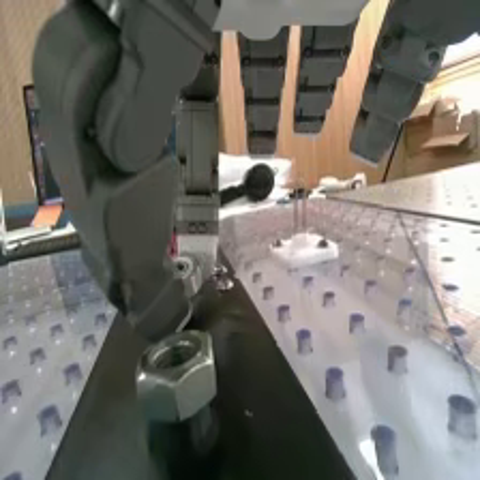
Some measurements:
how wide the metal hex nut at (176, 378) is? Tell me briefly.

The width of the metal hex nut at (176, 378) is 0.018m.

